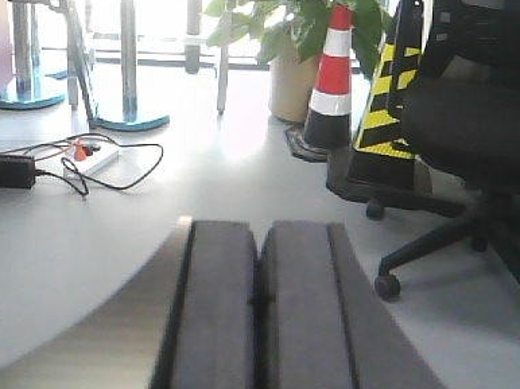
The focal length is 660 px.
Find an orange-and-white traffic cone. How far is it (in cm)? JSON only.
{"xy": [325, 127], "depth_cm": 222.9}
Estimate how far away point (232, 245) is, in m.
0.10
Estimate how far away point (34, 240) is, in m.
1.68
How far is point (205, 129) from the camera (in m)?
2.41
